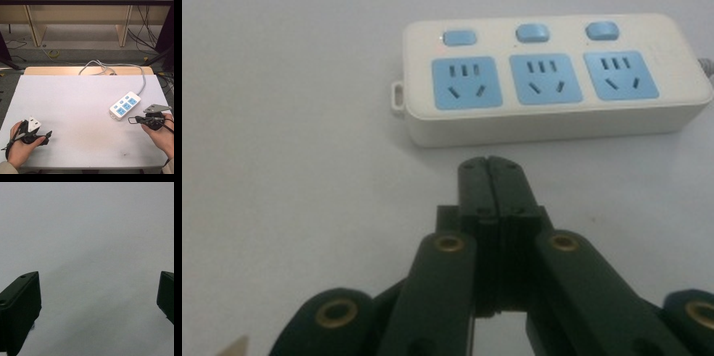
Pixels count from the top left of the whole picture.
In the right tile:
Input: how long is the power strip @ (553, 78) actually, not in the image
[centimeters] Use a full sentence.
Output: The longest side of the power strip @ (553, 78) is approximately 17.5 centimeters.
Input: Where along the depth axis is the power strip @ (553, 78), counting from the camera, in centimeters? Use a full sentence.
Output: The distance from the camera to the power strip @ (553, 78) comes out to 18.7 centimeters.
